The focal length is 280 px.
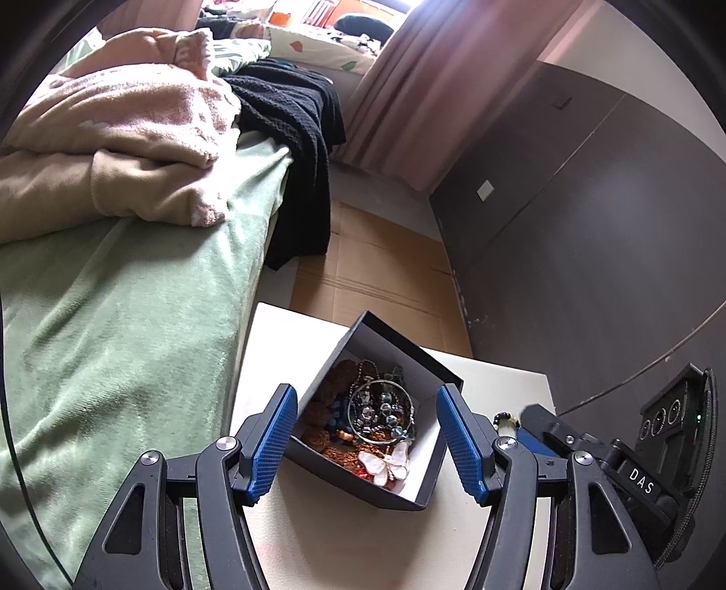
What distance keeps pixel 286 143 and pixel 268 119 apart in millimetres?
61

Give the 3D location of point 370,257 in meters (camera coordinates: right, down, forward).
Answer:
(0.018, -0.225, 1.062)

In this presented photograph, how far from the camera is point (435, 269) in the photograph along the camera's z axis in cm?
121.0

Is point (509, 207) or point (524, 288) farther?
point (509, 207)

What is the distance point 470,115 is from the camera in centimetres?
107.6

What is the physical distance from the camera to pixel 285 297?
798 millimetres

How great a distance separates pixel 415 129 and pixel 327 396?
145.2cm

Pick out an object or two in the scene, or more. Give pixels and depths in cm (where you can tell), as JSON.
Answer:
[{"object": "black jewelry box", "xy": [427, 493], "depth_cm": 15.5}, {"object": "white table", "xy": [327, 536], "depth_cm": 15.8}, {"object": "thin silver ring", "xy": [380, 411]}, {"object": "pink blanket", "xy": [118, 136]}, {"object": "green cover", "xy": [118, 327]}, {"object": "black garment", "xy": [295, 123], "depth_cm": 43.6}]

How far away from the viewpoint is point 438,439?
193 millimetres

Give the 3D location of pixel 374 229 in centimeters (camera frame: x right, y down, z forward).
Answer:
(4.1, -37.5, 117.9)

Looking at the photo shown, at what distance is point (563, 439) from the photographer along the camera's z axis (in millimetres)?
122

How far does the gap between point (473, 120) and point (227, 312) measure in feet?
4.866

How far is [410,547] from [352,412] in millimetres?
135

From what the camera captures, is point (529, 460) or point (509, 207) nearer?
point (529, 460)

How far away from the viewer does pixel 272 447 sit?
0.278 ft

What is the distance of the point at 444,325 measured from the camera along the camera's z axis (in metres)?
1.036

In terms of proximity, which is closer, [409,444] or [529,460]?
[529,460]

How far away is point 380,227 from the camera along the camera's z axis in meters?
1.207
